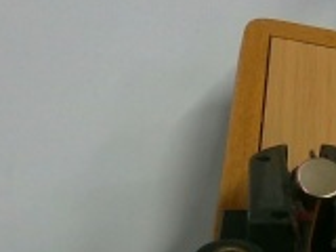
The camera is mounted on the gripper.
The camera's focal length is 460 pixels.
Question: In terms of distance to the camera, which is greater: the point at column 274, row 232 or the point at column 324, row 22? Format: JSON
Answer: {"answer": "point at column 324, row 22"}

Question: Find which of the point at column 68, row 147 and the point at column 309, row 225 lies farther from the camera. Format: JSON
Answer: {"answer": "point at column 68, row 147"}

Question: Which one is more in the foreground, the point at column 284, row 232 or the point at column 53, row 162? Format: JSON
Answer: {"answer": "point at column 284, row 232"}

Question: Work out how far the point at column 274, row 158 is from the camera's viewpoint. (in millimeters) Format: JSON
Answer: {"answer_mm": 91}

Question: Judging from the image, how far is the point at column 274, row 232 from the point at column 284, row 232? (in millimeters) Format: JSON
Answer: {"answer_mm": 2}

